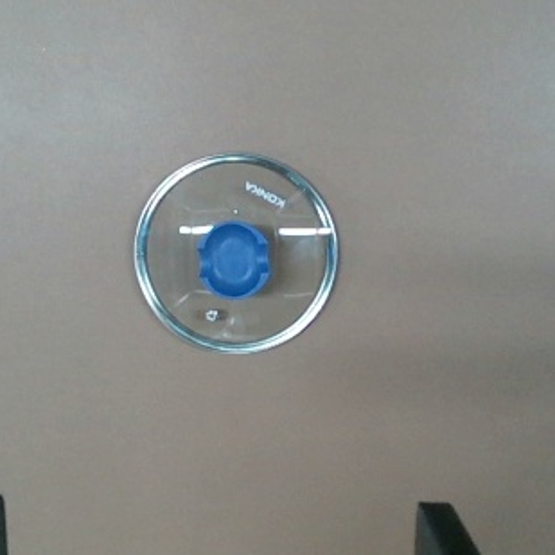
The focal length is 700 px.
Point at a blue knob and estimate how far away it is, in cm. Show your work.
Position in the image: (232, 252)
Endpoints: (231, 221), (237, 298)
Span in the image = √((237 - 231)² + (298 - 221)²) = 77 px
Real span ≈ 6.1 cm
Distance = focal length × real span / span in the image = 700 × 6.1 / 77 = 55.5 cm
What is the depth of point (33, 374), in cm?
62.2
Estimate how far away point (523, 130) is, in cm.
58.4
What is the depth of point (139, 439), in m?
0.63
